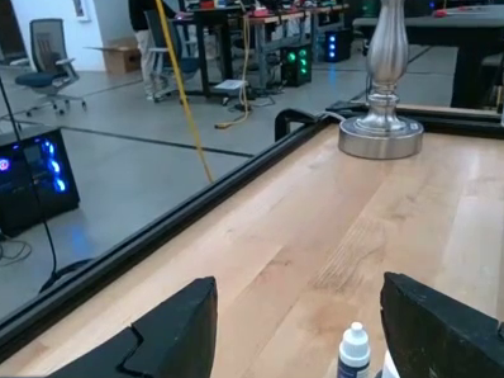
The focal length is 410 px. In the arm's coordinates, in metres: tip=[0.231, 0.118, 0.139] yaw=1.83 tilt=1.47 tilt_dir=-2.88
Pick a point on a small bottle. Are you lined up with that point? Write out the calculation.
Small bottle: pixel (355, 360)
Spot straight below the gripper: below the image
Gap right in the image ≈ 0.039 m
Gap up in the image ≈ 0.086 m
Image right, in the arm's axes = (cos(yaw), sin(yaw)) = (cos(1.83), sin(1.83)) = (-0.256, 0.967)
Image up, in the arm's axes = (-sin(yaw), cos(yaw)) = (-0.967, -0.256)
Move = gap right × image right + gap up × image up = 0.039 × (-0.256, 0.967) + 0.086 × (-0.967, -0.256) = (-0.093, 0.016) m
Target = tip + move = (0.231, 0.118) + (-0.093, 0.016) = (0.138, 0.134) m
Length of the move = √((-0.093)² + 0.016²) = 0.094 m
Lined up (within 0.02 m)? 0.094 ≥ 0.02, so no
